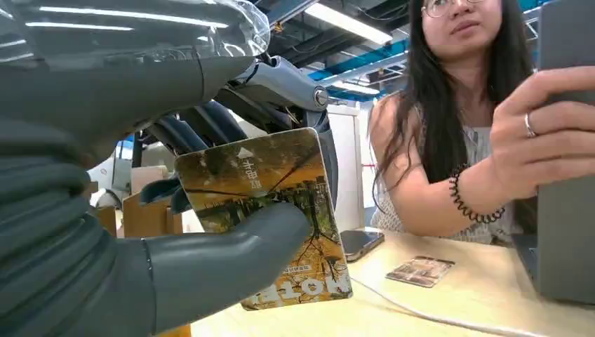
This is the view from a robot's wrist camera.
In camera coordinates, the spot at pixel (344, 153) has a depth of 635 millimeters.
